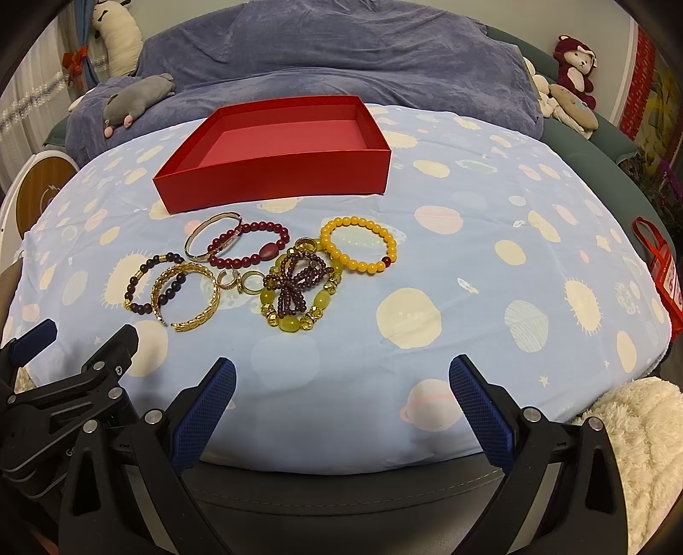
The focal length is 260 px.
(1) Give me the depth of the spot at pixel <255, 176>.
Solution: Its depth is about 22.5 centimeters.
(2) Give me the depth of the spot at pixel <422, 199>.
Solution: Its depth is about 25.8 centimeters.
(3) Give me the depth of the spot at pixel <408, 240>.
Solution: Its depth is about 22.1 centimeters.
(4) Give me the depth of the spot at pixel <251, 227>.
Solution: Its depth is about 22.4 centimeters.
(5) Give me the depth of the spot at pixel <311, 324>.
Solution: Its depth is about 17.2 centimeters.
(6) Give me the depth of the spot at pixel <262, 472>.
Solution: Its depth is about 12.1 centimeters.
